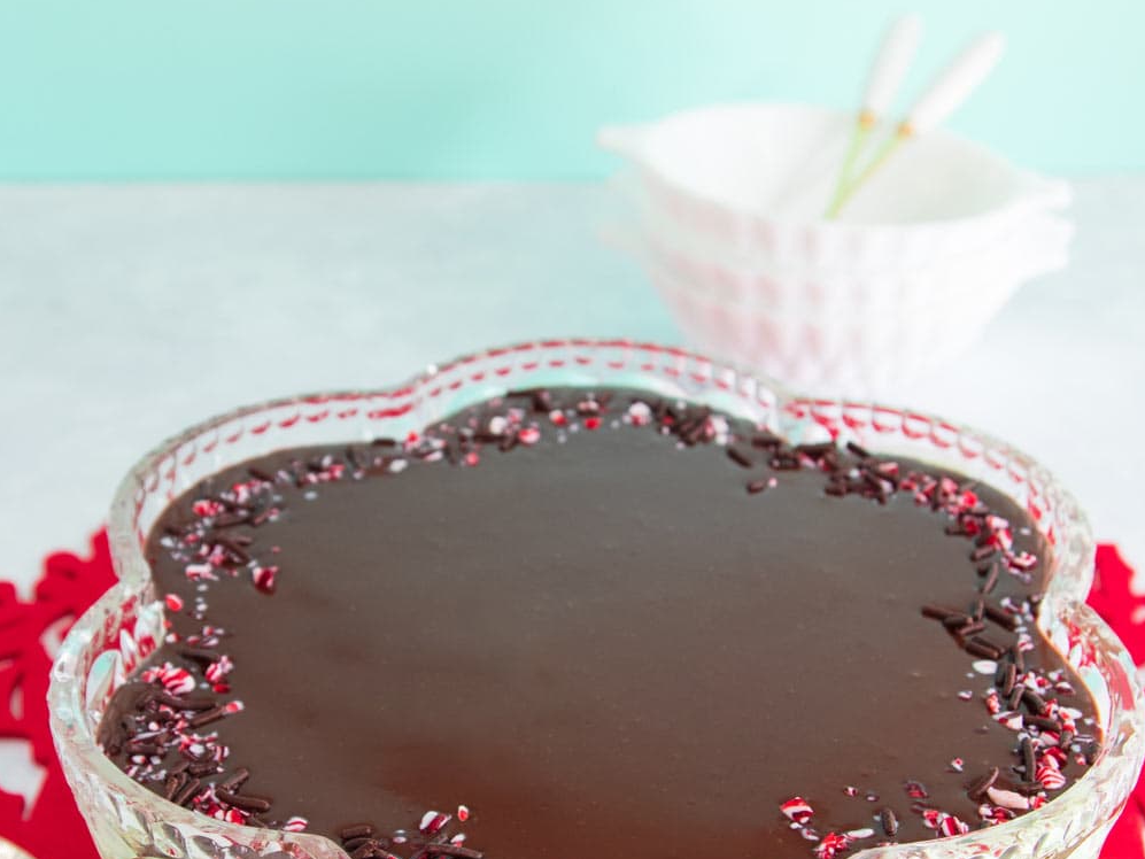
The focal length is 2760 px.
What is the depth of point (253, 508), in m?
0.623
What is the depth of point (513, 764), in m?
0.536
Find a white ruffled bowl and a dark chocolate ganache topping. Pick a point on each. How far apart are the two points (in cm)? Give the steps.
White ruffled bowl: at (820, 268), depth ≈ 75.5 cm
Dark chocolate ganache topping: at (596, 667), depth ≈ 56.4 cm
Offset in the image plane ≈ 12.6 cm
Depth offset = 75.5 - 56.4 = 19.1 cm
Straight-line distance = √(offset in the image plane² + depth offset²) = √(12.6² + 19.1²) = 22.9 cm
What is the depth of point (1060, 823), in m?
0.509
